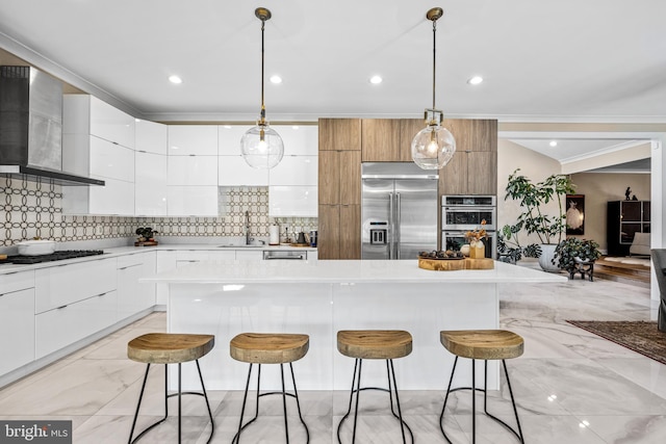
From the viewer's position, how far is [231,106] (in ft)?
15.5

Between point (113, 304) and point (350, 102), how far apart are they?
3556mm

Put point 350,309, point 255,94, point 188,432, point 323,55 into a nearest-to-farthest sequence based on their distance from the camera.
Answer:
1. point 188,432
2. point 350,309
3. point 323,55
4. point 255,94

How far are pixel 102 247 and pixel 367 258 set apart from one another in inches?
130

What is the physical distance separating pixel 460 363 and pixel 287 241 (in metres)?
3.15

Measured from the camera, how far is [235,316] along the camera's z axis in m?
2.46

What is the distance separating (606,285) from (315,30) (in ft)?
23.0

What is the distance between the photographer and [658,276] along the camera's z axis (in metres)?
3.75

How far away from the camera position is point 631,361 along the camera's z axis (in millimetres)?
3096

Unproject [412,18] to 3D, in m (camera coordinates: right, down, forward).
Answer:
(0.60, -1.54, 2.71)

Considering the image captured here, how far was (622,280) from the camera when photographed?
23.0 feet

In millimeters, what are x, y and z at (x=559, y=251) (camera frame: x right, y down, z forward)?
(4694, 604, 7418)

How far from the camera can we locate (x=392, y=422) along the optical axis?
7.02 feet

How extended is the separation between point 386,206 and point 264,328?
101 inches

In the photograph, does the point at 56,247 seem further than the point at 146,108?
No

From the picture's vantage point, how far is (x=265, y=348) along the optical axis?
70.3 inches

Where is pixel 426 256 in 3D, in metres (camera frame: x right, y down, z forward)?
(0.65, 0.24, 2.51)

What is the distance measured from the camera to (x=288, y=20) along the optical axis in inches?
108

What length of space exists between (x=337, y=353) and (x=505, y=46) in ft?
9.62

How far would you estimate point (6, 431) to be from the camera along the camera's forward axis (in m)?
2.08

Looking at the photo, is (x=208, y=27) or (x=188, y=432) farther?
(x=208, y=27)

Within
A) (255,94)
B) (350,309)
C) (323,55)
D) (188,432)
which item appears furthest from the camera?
(255,94)
